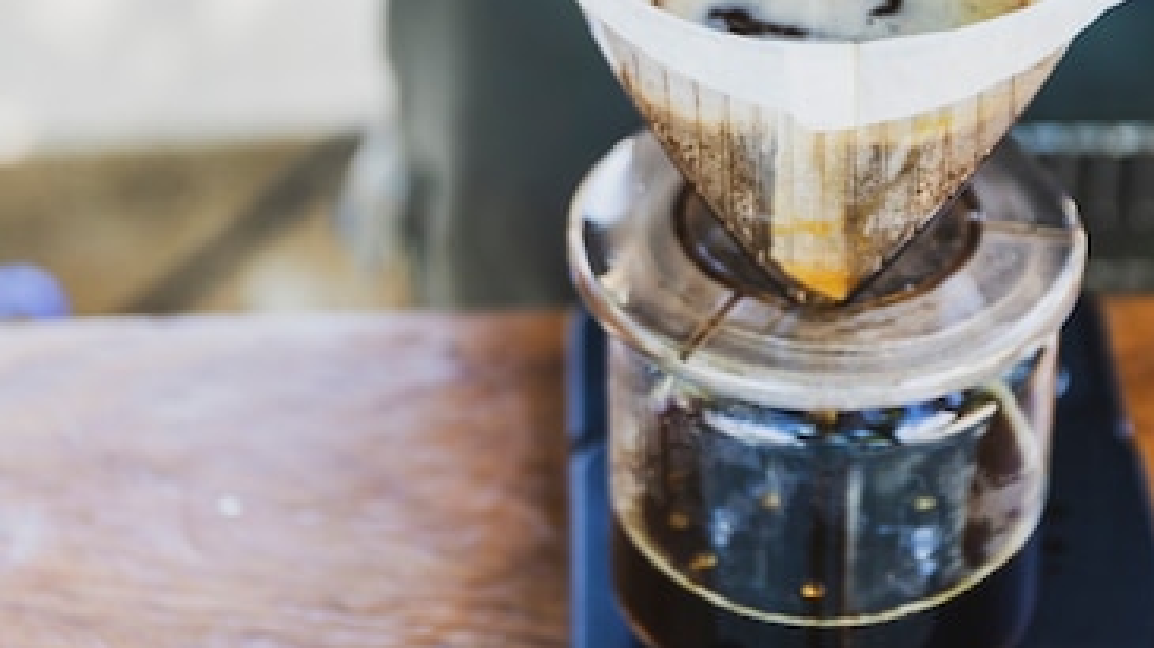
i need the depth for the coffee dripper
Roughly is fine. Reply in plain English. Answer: Its depth is about 66 cm.
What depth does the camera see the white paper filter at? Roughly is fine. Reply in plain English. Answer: The white paper filter sits about 63 cm away.
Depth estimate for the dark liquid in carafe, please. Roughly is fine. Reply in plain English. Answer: I'd say 69 cm.
